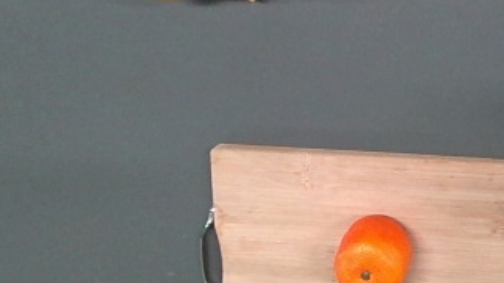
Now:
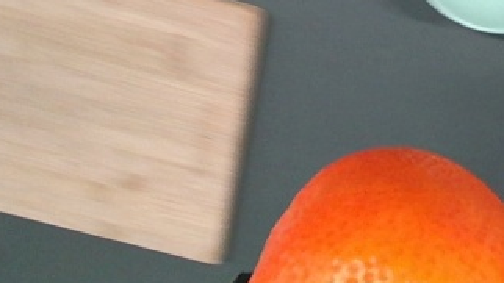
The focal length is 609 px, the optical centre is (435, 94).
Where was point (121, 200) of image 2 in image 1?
out of view
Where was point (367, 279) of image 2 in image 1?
out of view
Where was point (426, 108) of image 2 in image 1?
out of view
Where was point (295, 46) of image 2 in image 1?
out of view
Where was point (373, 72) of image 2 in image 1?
out of view
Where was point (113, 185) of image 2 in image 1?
out of view
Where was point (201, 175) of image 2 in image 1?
out of view
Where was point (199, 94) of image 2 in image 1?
out of view
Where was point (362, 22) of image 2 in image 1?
out of view
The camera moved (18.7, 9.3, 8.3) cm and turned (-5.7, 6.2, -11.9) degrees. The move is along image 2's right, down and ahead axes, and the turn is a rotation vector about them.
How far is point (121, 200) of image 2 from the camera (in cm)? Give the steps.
Match in image 1: out of view, so can't triangulate
Estimated depth ≈ 52.7 cm
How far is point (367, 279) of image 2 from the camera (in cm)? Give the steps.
Match in image 1: out of view, so can't triangulate
Estimated depth ≈ 11.5 cm
